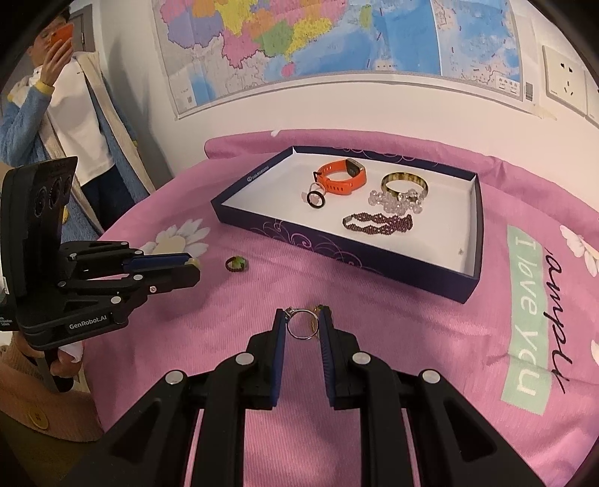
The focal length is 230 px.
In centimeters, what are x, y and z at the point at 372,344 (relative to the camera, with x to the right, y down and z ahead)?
(4.9, 5.8, 14.3)

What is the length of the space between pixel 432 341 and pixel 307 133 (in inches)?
16.15

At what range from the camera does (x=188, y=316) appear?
18.7cm

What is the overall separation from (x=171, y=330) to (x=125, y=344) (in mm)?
64

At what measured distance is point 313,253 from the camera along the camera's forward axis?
216mm

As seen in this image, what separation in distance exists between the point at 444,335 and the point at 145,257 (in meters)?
0.234

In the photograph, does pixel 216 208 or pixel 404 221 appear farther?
pixel 216 208

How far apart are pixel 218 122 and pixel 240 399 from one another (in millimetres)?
661

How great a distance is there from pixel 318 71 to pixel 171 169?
0.848 meters

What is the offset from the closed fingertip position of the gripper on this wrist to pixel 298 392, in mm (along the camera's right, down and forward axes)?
(-3, 48, 0)

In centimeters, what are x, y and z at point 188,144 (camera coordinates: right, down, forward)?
(-39.8, -40.7, 66.8)

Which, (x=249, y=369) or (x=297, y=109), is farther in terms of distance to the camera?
(x=297, y=109)

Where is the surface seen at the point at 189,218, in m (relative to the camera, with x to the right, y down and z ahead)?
(-0.169, -0.062, 0.316)

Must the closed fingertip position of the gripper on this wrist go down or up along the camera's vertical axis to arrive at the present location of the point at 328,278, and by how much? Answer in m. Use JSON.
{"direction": "up", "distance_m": 0.020}

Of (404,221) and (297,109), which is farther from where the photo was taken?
(297,109)

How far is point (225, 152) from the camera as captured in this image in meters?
0.539

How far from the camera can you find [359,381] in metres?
0.068

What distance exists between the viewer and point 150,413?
4.5cm

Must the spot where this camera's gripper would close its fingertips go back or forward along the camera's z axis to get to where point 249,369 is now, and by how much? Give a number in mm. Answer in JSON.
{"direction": "back", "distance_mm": 60}

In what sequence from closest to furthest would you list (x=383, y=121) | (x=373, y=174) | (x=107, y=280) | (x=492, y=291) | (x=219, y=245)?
(x=107, y=280) → (x=492, y=291) → (x=219, y=245) → (x=373, y=174) → (x=383, y=121)

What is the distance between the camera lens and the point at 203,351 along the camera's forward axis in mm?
160

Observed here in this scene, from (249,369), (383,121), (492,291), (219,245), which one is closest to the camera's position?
(249,369)

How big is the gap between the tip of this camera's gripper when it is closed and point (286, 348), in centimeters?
3.8

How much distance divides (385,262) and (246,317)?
0.389 ft

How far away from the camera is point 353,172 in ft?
0.946

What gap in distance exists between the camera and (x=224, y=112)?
487 mm

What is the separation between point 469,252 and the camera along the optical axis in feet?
0.568
